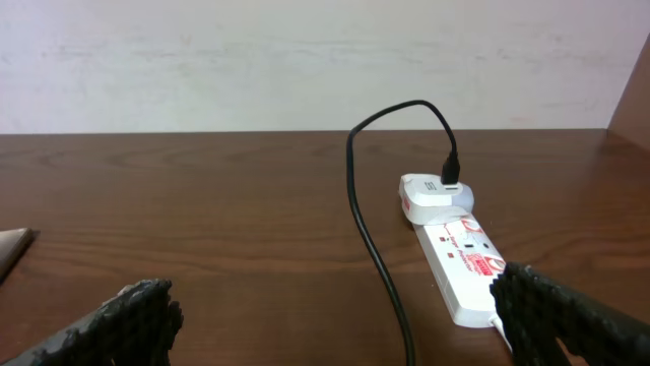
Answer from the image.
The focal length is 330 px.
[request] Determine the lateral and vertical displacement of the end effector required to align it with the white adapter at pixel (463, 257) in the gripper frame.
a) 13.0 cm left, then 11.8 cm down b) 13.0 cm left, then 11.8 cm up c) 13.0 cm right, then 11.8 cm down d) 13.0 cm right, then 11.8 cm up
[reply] c
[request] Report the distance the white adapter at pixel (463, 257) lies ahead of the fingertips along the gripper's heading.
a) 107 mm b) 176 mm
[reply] b
